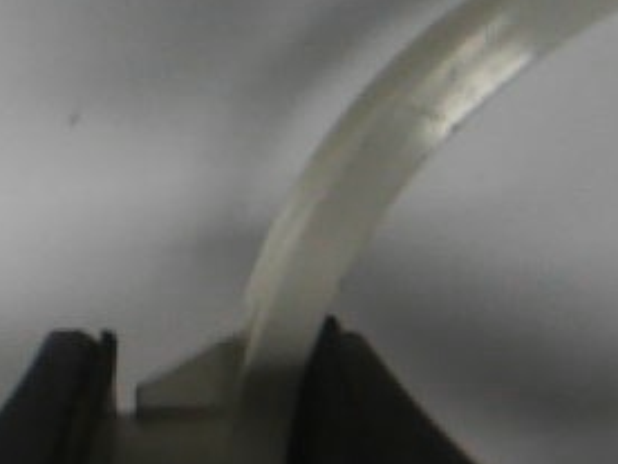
Question: Determine whether pixel (27, 119) is located at a distance greater than 300 millimetres from the camera. Format: JSON
Answer: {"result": false}

Question: Depth to pixel (433, 93), please. (Unit: millimeters) Format: JSON
Answer: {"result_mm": 109}

Question: What's the z-distance of pixel (437, 261) from the camera? (Unit: millimeters) Format: JSON
Answer: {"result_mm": 170}

Question: What's the distance from my viewpoint to pixel (455, 335)? (Unit: millimeters) Format: JSON
Answer: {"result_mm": 172}

Question: Depth estimate for pixel (75, 153), please. (Unit: millimeters) Format: JSON
Answer: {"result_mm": 159}

Question: Pixel (375, 418) and pixel (404, 377): which one is nearer to the camera? Format: JSON
Answer: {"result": "pixel (375, 418)"}

